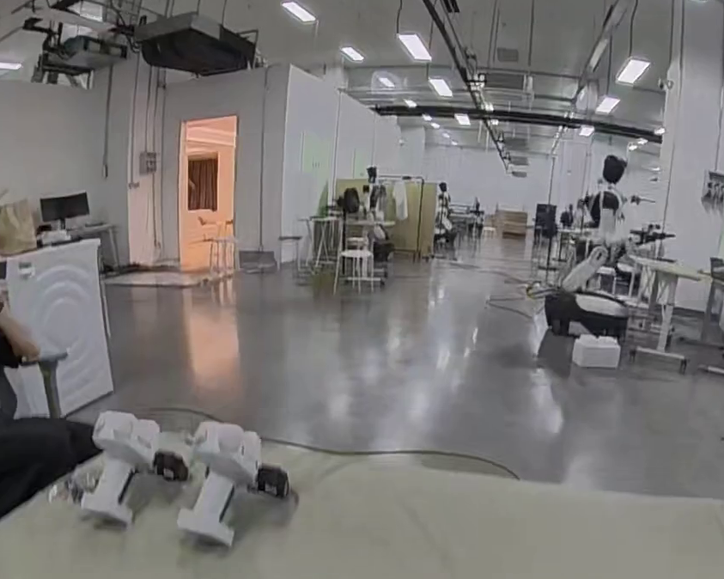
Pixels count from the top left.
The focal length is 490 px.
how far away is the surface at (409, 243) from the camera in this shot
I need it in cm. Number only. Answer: 696.3
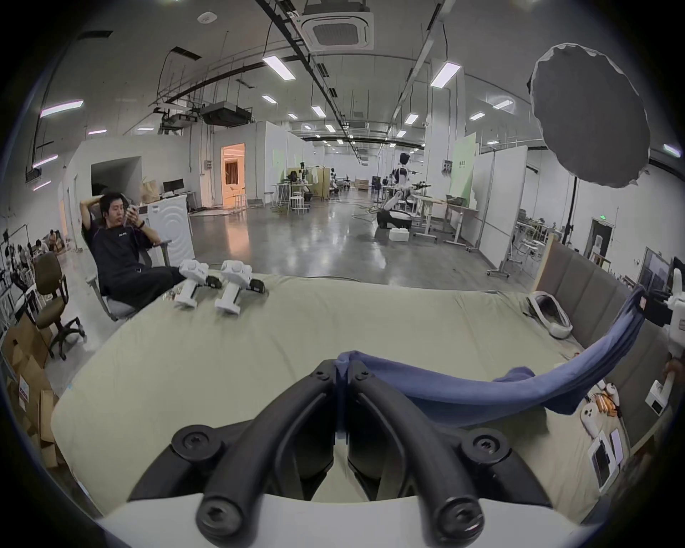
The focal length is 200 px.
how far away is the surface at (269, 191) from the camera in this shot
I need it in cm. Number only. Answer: 602.3
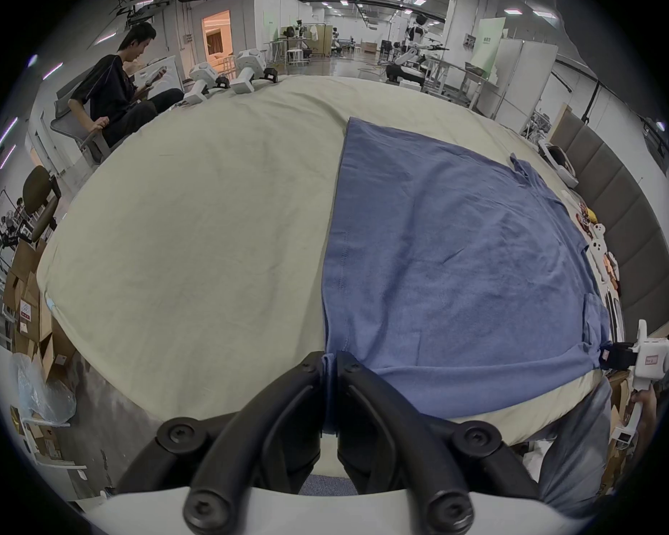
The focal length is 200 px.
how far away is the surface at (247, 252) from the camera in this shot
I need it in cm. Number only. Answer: 18.8
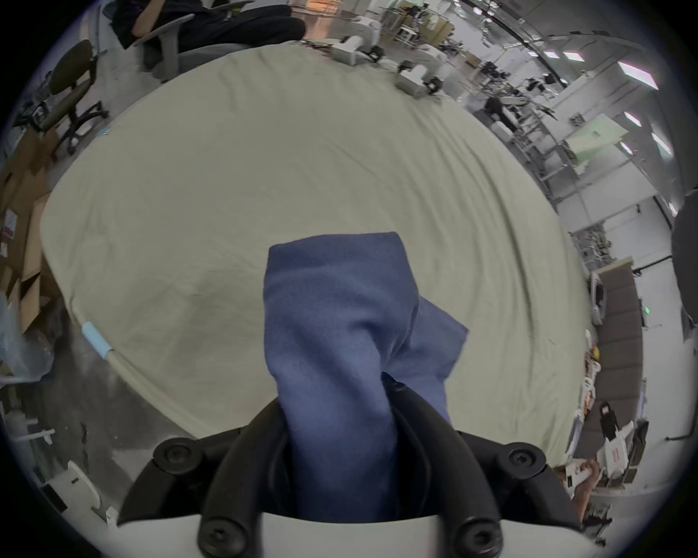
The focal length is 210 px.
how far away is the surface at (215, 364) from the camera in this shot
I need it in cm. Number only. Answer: 16.1
